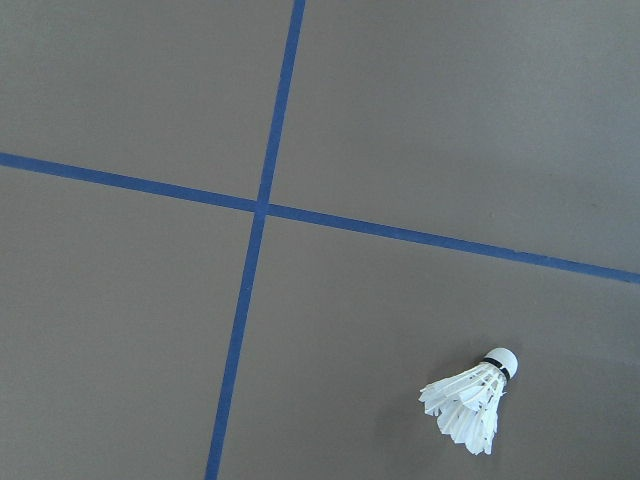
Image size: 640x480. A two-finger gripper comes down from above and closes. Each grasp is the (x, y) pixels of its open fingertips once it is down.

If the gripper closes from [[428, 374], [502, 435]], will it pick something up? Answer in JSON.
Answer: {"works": true}

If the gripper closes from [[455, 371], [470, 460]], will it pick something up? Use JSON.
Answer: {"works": true}

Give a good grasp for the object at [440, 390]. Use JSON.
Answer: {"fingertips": [[430, 366], [503, 429]]}

